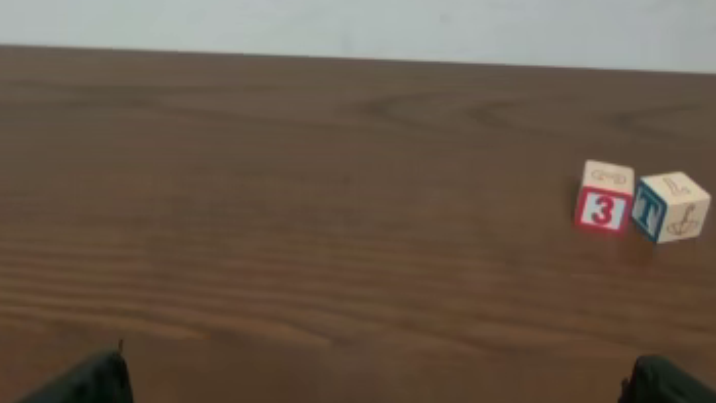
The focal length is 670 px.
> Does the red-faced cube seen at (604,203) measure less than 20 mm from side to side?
no
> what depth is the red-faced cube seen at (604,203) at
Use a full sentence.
From the viewpoint of this photo, the red-faced cube seen at (604,203) is 396 mm away.
